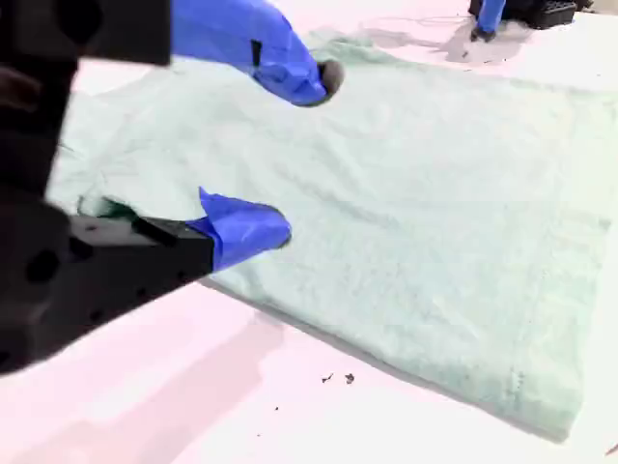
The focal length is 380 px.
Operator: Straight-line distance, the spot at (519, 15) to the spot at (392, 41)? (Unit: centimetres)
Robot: 18.6
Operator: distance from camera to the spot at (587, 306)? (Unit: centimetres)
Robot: 24.0
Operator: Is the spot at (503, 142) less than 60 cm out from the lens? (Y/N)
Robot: Y.
